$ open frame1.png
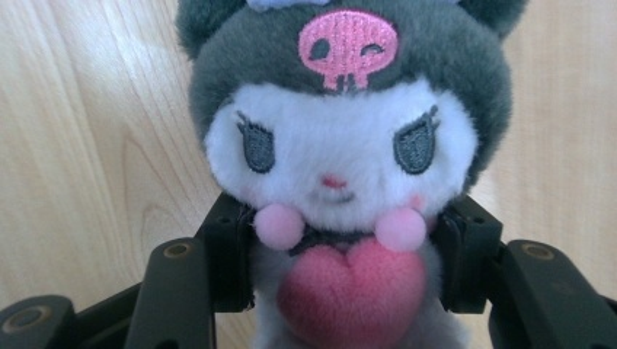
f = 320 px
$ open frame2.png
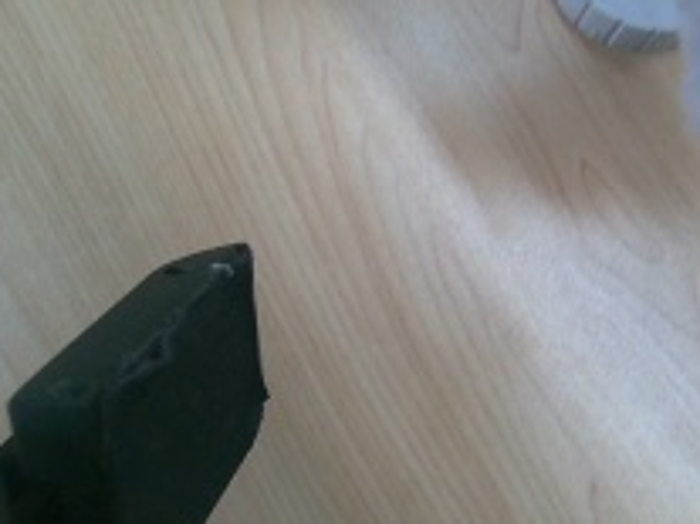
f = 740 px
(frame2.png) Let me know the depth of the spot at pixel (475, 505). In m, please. Close to 0.201 metres.
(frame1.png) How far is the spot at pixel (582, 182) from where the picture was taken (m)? About 0.120 metres from the camera.
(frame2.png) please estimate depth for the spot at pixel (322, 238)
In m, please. 0.208 metres, roughly.
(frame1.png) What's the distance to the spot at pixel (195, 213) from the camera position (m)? I'd estimate 0.127 metres.
